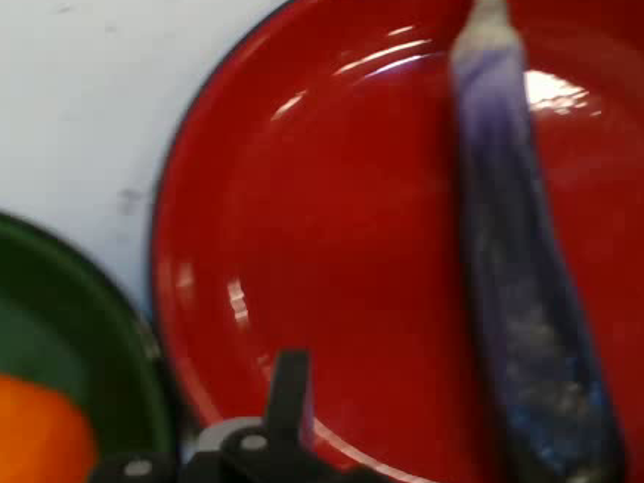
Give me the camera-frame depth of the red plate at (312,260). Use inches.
Around 13.7 inches.
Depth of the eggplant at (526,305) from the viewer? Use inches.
Depth: 12.0 inches.
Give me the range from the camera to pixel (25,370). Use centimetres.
The depth is 33.9 centimetres.
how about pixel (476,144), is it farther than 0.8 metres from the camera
no
